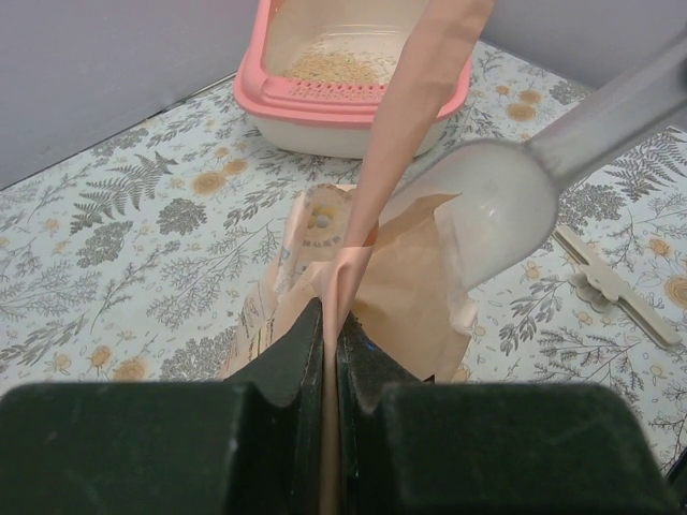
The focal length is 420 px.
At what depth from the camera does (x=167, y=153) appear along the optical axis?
1.859ft

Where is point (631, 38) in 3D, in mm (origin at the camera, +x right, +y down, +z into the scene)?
(399, -301, 560)

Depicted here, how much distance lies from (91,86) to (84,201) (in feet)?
0.569

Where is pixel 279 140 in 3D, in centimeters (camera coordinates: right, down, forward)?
(-6.9, -15.1, 52.4)

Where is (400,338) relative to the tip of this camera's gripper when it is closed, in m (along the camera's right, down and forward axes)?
(0.026, 0.010, 0.006)

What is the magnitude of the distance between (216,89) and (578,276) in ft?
1.842

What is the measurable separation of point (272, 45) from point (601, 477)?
24.84 inches

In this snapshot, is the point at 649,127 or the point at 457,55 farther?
the point at 649,127

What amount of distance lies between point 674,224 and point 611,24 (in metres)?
0.310

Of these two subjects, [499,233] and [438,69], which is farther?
[499,233]

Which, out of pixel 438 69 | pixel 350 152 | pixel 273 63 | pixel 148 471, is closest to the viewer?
pixel 148 471

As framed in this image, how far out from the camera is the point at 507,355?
1.230 ft

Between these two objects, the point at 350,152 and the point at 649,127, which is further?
the point at 350,152

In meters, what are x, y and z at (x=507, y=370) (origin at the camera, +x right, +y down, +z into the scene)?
(0.151, 0.096, 0.367)

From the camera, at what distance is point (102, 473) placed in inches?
1.14

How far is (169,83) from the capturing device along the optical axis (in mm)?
643

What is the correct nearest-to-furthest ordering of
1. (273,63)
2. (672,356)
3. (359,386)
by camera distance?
(359,386) → (672,356) → (273,63)

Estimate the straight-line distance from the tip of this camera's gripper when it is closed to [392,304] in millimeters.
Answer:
22

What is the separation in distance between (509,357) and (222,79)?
23.07 inches

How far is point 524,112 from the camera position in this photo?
1.877 feet

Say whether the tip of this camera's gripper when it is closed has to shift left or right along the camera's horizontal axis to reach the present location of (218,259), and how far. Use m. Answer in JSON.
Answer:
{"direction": "left", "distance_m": 0.125}

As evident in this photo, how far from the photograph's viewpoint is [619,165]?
503mm

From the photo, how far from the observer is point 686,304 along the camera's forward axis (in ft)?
1.288

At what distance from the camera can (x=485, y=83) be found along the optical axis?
617 millimetres

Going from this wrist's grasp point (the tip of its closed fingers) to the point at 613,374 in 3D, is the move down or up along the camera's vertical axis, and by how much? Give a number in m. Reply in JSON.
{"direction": "down", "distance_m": 0.080}

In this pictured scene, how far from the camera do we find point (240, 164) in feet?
1.789

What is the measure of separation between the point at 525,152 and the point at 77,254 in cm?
47.9
